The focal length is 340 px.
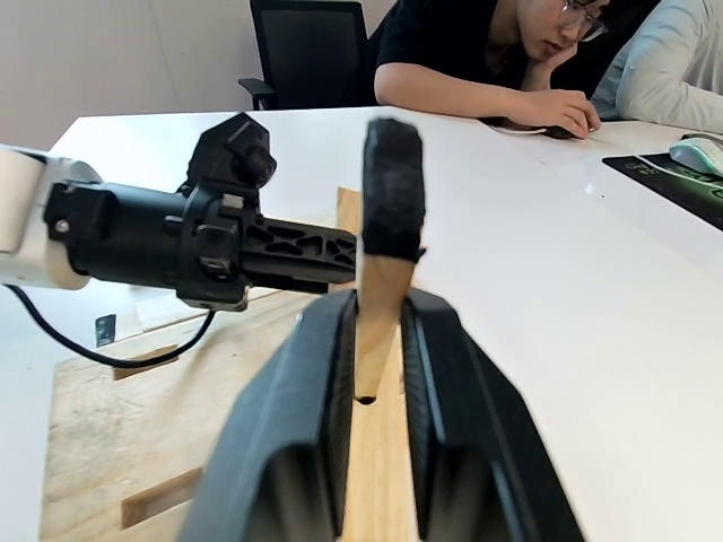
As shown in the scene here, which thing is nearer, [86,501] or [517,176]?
[86,501]

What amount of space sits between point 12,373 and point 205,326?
11.8 centimetres

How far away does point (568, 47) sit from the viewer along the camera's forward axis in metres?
0.677

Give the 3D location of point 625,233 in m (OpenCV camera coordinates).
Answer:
(0.274, -0.057, 0.367)

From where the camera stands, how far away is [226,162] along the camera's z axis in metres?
0.179

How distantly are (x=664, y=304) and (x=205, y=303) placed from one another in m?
0.352

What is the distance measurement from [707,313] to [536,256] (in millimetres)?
140

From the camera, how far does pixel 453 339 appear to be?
0.073 meters

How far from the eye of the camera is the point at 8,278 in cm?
15.8

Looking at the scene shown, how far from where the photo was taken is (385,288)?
3.37 inches

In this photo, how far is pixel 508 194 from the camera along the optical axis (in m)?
0.418

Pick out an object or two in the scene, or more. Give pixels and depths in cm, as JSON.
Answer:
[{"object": "leg", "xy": [379, 294], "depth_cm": 8.7}]

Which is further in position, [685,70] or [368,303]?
[685,70]

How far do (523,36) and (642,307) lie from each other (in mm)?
684

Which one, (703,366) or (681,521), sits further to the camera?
(703,366)

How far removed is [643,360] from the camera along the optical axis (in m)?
0.245

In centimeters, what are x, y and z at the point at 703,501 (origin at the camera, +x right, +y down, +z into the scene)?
(17.9, 11.6, 17.8)

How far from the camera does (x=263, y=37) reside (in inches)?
43.39
